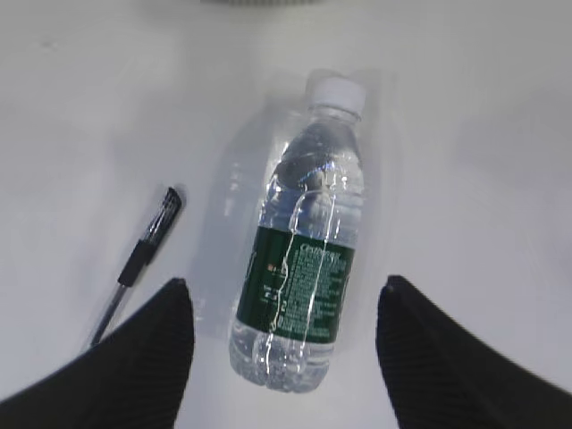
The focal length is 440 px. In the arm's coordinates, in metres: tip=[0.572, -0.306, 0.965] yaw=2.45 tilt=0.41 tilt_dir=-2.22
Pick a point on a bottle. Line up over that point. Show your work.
Bottle: at (308, 259)
Going straight down, the gripper lands at: (283, 240)
Offset right in the picture ~ 0.013 m
Offset up in the picture ~ -0.010 m
Picture right, in the arm's axes = (cos(yaw), sin(yaw)) = (cos(2.45), sin(2.45)) = (-0.770, 0.638)
Picture up, in the arm's axes = (-sin(yaw), cos(yaw)) = (-0.638, -0.770)
Move = offset right * picture right + offset up * picture up = 0.013 * (-0.770, 0.638) + (-0.010) * (-0.638, -0.770) = (-0.004, 0.016) m
Target = tip + move = (0.572, -0.306) + (-0.004, 0.016) = (0.568, -0.290) m
Length of the move = sqrt((-0.004)**2 + 0.016**2) = 0.016 m
Lined up to begin with (within 0.02 m)? 0.016 < 0.02, so yes
